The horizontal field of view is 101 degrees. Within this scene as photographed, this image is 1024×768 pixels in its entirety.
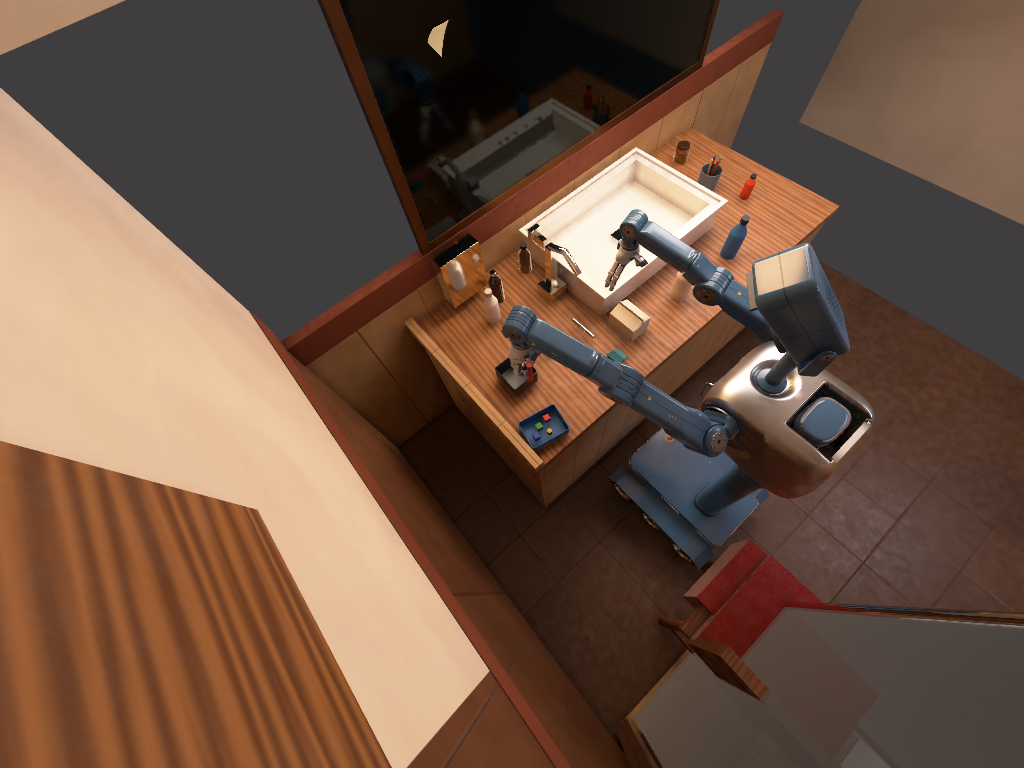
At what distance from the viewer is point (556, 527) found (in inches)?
90.28

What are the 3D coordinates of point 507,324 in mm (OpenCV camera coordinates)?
(-11, -146, 1036)

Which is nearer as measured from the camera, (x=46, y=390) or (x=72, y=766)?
(x=72, y=766)

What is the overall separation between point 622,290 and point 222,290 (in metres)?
1.43

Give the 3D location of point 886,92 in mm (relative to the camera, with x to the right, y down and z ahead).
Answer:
(2616, -2036, 2956)

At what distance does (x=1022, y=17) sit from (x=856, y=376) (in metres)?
2.13

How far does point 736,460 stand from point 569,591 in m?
1.24

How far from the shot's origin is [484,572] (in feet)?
6.65

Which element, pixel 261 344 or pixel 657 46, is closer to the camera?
pixel 261 344

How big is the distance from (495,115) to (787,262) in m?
1.09

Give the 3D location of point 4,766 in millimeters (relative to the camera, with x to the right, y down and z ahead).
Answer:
(-195, 147, 163)

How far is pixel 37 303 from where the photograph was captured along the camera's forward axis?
0.42 m

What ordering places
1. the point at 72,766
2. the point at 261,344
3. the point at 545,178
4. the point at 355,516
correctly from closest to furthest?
the point at 72,766 < the point at 355,516 < the point at 261,344 < the point at 545,178

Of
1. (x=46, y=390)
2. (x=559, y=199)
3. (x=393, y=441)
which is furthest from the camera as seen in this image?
(x=393, y=441)

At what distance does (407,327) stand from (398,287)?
0.23 metres

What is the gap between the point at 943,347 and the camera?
8.268ft

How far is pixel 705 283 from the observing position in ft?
4.29

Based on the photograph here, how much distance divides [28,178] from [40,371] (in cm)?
48.5

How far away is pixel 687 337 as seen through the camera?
1740 millimetres

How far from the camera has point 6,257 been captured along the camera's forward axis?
0.42 metres

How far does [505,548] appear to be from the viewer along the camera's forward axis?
7.455 ft

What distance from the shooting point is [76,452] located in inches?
12.84
